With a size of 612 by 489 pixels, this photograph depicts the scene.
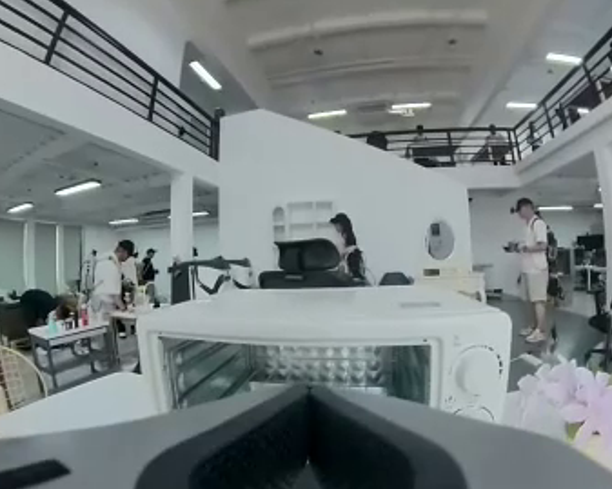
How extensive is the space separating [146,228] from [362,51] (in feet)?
26.148

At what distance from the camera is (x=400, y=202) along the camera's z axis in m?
4.081

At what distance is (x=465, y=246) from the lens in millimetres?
3878

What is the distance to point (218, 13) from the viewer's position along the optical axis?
177.33 inches

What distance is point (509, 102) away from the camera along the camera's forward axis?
260.47 inches

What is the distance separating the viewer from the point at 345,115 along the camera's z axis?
8.583 meters

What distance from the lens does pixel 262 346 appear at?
0.570m

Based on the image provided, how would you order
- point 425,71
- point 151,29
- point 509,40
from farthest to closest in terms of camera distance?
point 425,71 → point 509,40 → point 151,29

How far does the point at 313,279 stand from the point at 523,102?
953.7cm

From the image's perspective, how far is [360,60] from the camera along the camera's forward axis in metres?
6.440

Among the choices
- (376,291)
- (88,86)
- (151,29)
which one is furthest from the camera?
(151,29)

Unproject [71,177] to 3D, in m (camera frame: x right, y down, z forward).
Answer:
(-4.281, -1.232, 4.013)

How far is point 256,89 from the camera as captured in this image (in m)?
6.644

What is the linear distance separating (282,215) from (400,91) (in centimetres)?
637.9

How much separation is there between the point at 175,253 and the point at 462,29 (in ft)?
25.542

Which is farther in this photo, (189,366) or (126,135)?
(126,135)

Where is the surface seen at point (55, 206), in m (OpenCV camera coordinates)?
(-6.234, -0.955, 5.345)

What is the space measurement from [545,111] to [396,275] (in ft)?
14.100

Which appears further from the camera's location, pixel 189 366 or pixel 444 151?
pixel 444 151

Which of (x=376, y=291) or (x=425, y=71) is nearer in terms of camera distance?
(x=376, y=291)

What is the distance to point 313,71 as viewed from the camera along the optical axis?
6914mm

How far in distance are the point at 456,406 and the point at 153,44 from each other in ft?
17.131

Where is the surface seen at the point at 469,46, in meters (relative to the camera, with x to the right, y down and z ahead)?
(4.148, -5.049, 5.407)
